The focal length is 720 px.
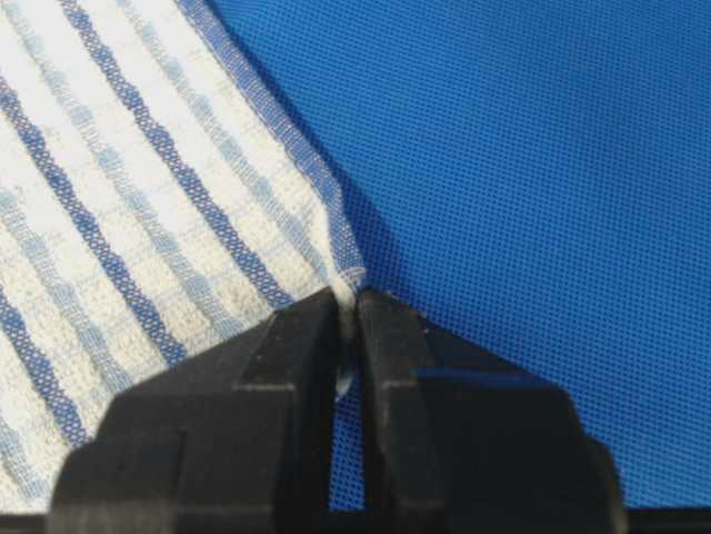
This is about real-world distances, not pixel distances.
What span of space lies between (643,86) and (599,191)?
30mm

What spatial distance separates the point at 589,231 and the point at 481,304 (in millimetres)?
30

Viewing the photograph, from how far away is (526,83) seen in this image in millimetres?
173

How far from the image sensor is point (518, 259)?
162 mm

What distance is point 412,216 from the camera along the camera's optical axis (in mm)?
163

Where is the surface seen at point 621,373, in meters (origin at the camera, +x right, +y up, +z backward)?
(0.058, -0.021, -0.156)

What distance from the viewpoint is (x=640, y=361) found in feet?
0.514

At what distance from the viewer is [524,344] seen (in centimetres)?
15.8

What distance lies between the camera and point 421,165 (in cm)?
16.7

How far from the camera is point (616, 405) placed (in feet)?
0.504

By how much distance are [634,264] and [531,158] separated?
0.110 ft

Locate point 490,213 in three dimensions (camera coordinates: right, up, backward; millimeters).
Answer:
(32, 15, -164)

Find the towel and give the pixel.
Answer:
(134, 213)

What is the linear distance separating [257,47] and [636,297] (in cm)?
10.6

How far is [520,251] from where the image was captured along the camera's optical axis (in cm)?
16.2
